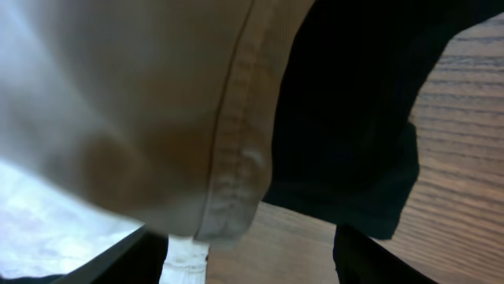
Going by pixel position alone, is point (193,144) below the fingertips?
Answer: No.
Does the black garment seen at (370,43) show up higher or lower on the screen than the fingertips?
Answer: The black garment seen at (370,43) is higher in the image.
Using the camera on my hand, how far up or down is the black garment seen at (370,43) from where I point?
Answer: Measured in the wrist cam image, the black garment seen at (370,43)'s vertical distance from the end effector's aim line is 6.2 cm up.
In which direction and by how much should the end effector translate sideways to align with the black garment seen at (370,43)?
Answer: The left/right gap between the gripper fingers and the black garment seen at (370,43) measures 5.1 cm to the right.
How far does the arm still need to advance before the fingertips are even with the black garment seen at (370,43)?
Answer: The remaining forward travel before the fingers are even with the black garment seen at (370,43) is 4.6 cm.
